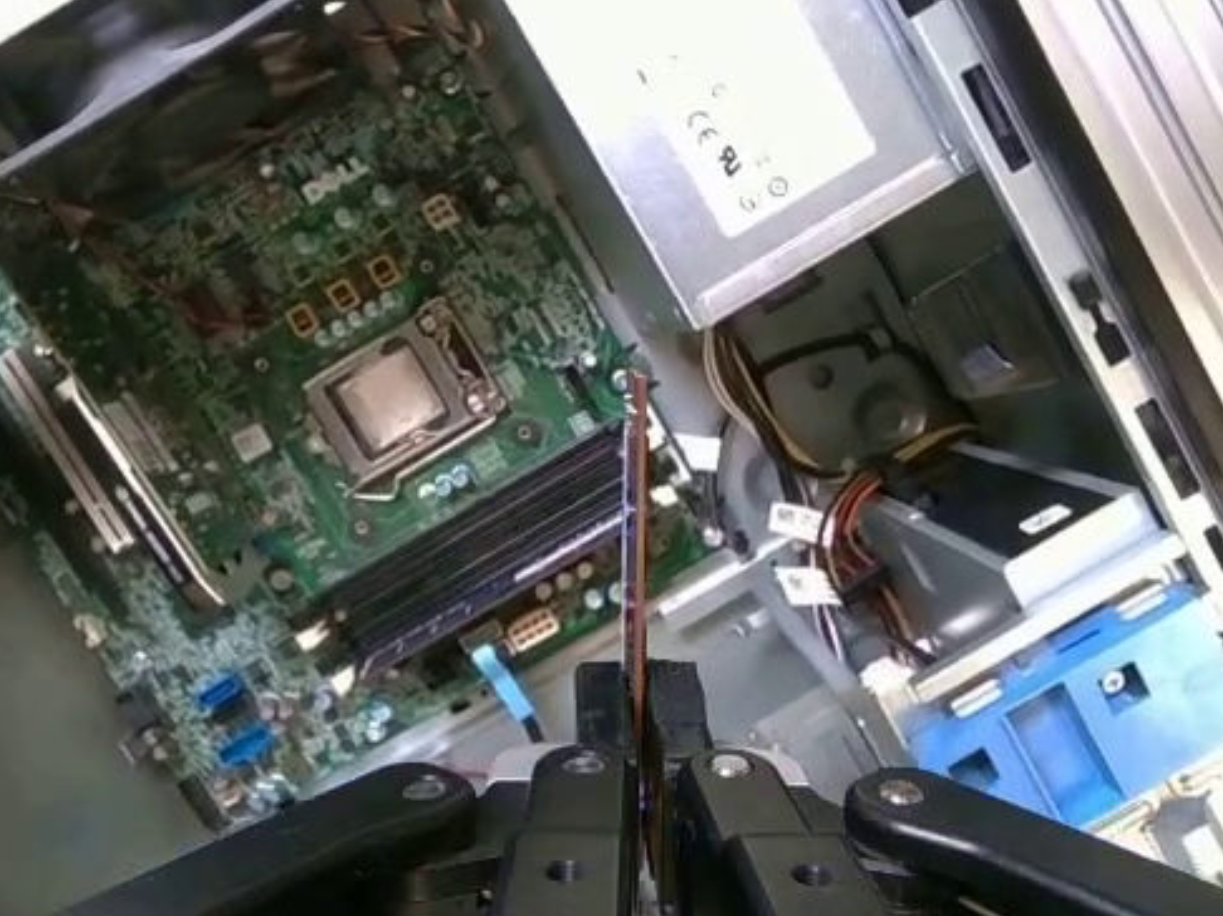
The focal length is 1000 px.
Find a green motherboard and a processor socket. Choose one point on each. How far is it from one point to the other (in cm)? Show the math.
Green motherboard: pixel (346, 343), depth ≈ 38.7 cm
Processor socket: pixel (413, 393), depth ≈ 38.6 cm
Gap across the image ≈ 3.3 cm
Depth gap = 38.7 - 38.6 = 0.1 cm
Total distance = sqrt(gap across the image^2 + depth gap^2) = sqrt(3.3^2 + 0.1^2) = 3.3 cm
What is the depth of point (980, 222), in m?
0.26
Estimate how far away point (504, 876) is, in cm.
9.4
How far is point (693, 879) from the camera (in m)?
0.11
